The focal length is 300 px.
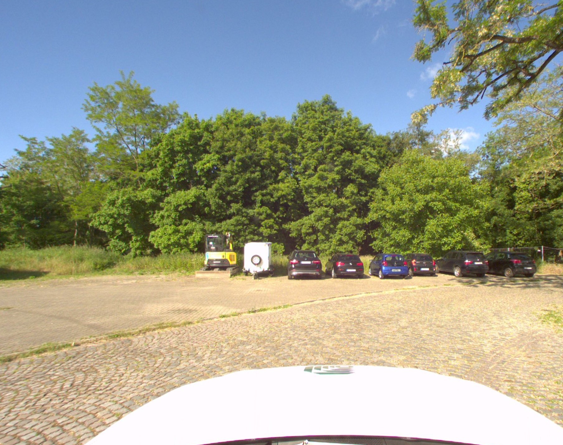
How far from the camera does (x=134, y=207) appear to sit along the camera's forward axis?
30314 mm

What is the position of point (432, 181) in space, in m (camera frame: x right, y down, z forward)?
(12.22, -3.26, 23.41)

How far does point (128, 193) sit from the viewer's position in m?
30.4

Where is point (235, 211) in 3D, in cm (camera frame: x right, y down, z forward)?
(-402, -91, 2930)

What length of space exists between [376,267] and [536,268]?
398 inches

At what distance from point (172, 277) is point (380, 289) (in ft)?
37.7

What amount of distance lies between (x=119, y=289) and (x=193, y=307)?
6.06m

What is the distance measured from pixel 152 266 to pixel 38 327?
50.4ft

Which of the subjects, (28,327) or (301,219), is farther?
(301,219)

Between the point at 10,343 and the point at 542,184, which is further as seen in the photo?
the point at 542,184

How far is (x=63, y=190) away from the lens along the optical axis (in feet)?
120

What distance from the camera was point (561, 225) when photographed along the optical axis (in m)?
32.6

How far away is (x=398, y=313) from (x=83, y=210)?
108ft

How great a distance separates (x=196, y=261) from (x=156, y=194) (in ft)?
37.9

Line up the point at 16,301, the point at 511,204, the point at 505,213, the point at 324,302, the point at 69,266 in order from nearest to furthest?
the point at 324,302, the point at 16,301, the point at 69,266, the point at 505,213, the point at 511,204

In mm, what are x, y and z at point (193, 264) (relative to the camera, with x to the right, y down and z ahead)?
(-5961, 2970, 22210)

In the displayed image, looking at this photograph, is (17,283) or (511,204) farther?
(511,204)

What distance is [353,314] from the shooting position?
704cm

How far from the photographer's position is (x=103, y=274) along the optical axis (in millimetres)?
20385

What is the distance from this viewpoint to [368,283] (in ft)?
46.2

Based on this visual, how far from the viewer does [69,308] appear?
9082 millimetres

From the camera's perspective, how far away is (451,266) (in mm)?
18329

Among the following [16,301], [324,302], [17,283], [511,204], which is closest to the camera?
[324,302]
